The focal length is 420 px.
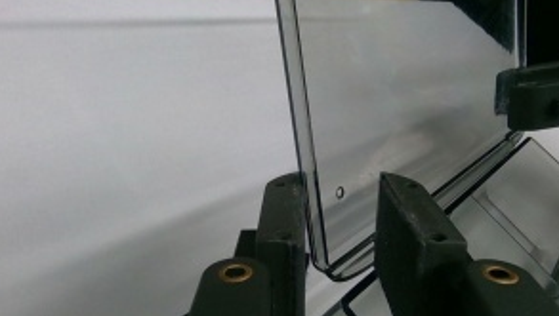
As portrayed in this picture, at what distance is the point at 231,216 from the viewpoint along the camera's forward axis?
0.159 meters

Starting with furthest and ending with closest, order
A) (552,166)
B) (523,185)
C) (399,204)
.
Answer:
(552,166) > (523,185) > (399,204)

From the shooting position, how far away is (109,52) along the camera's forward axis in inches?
7.56

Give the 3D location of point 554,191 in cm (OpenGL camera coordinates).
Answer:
(20.6, -2.5, -29.5)

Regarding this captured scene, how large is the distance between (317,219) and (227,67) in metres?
0.143

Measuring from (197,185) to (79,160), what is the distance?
42 millimetres

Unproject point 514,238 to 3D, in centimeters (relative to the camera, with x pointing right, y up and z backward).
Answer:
(13.7, -4.7, -22.9)

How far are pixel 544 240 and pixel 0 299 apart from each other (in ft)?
0.892

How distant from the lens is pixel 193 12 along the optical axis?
244 millimetres

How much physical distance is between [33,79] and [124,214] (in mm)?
68

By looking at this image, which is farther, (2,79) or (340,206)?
(2,79)

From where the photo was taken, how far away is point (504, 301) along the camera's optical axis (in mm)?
59

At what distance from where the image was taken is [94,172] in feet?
0.485

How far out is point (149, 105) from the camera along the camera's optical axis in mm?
180

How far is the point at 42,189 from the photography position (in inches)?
5.34

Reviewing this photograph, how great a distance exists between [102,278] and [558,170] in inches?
13.54

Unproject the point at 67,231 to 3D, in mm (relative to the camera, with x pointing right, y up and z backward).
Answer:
(-65, -23, -130)

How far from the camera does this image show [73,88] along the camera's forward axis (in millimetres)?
169

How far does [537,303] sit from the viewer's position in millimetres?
59

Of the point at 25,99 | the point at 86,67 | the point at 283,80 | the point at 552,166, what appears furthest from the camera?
the point at 552,166

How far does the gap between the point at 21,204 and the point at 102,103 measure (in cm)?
5.5

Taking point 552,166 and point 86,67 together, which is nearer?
point 86,67

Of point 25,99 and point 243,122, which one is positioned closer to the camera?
point 25,99
